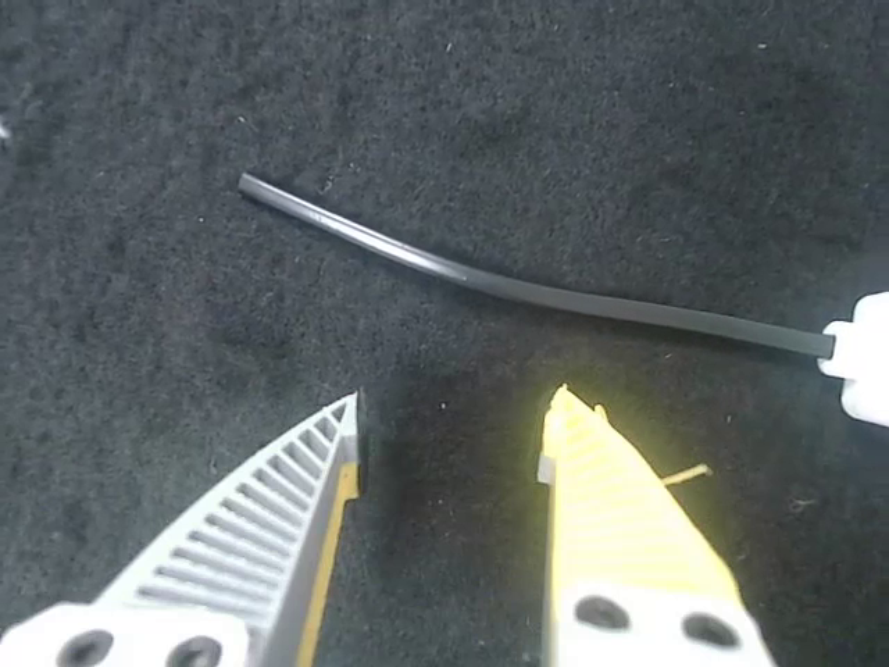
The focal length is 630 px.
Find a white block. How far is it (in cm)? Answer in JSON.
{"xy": [868, 373], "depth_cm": 12.8}
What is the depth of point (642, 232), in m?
0.14
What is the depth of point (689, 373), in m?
0.13
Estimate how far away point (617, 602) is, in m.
0.07
